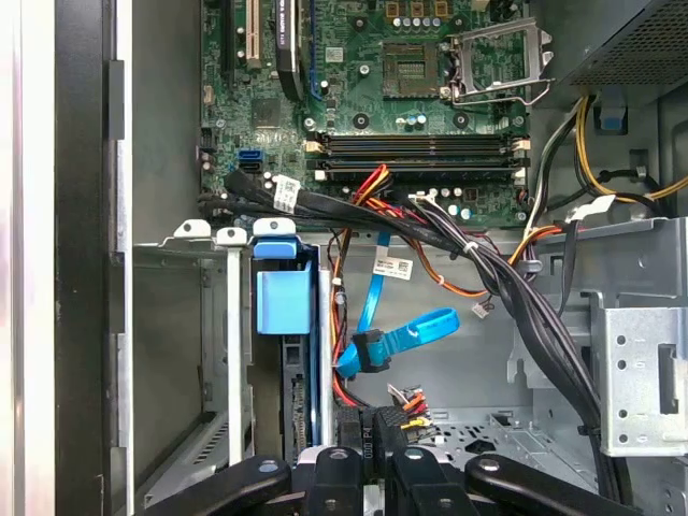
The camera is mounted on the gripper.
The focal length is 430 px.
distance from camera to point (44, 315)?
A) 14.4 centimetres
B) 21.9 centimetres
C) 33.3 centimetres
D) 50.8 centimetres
C
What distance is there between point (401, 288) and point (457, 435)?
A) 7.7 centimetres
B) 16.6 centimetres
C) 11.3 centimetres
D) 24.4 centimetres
C
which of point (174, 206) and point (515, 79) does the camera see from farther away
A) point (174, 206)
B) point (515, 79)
B
